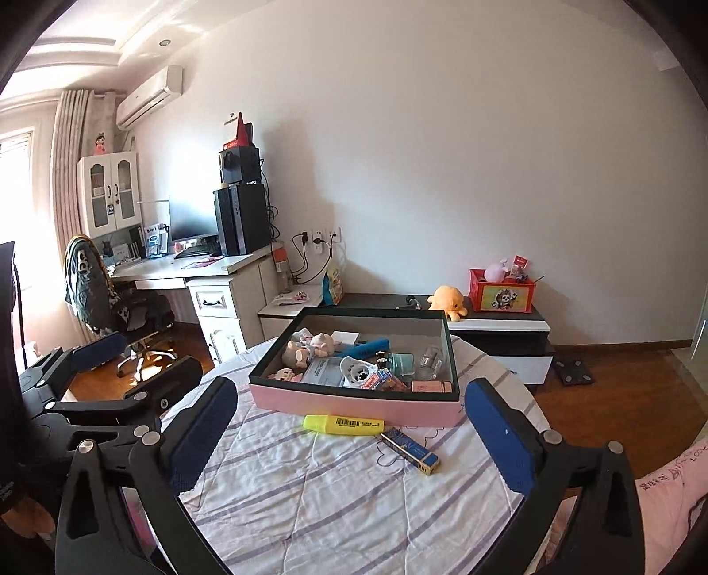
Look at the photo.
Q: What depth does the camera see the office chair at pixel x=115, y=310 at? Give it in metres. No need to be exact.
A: 1.25 metres.
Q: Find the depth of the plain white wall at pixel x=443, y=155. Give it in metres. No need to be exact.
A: Close to 1.22 metres.
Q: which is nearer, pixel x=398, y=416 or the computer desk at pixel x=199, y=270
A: That's pixel x=398, y=416.
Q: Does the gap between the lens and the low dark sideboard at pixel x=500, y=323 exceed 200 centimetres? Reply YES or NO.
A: NO
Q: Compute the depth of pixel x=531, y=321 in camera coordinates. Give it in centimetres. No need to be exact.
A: 112 centimetres from the camera.
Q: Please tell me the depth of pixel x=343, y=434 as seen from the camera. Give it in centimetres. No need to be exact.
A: 32 centimetres from the camera.
